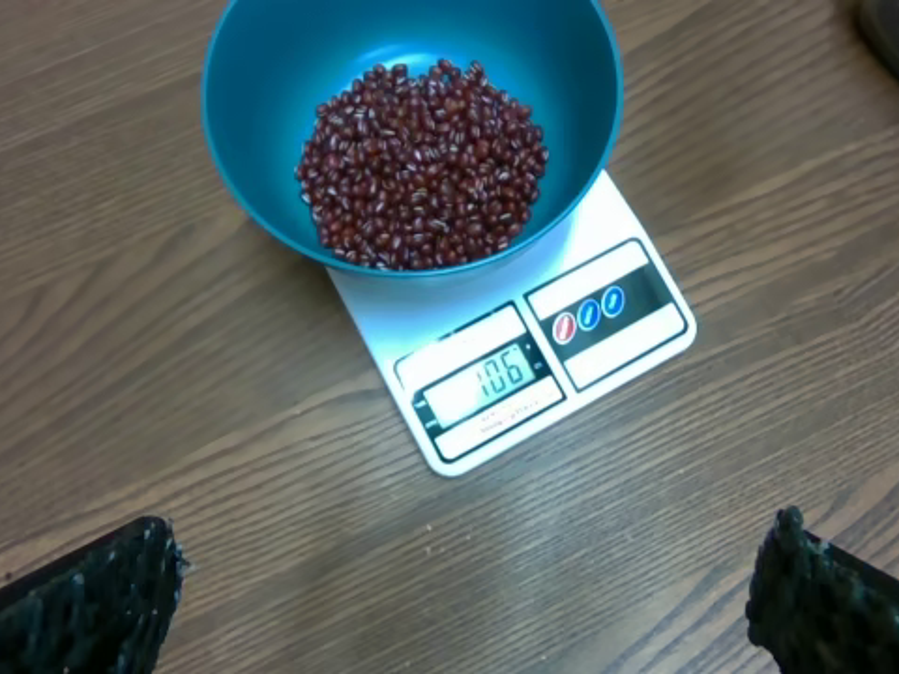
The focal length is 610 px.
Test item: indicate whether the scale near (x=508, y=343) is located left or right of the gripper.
Right, I think.

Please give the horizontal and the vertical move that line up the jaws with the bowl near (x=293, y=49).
That's 0.085 meters to the left and 0.069 meters up.

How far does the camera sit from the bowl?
0.282 meters or so.

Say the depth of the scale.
Maybe 0.301 meters.

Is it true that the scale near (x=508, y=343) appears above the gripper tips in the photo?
Yes.

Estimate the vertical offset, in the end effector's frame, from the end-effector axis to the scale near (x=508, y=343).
In gripper coordinates, the vertical correction needed to align with the scale near (x=508, y=343) is 0.063 meters down.

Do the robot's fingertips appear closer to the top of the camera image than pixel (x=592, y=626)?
Yes.

